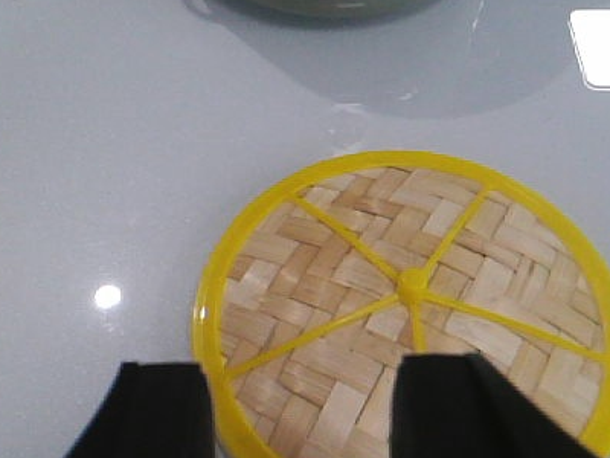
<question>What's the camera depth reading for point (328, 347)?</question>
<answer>Approximately 14.3 inches.</answer>
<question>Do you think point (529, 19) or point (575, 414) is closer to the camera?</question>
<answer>Point (575, 414).</answer>
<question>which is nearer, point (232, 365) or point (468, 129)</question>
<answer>Point (232, 365).</answer>
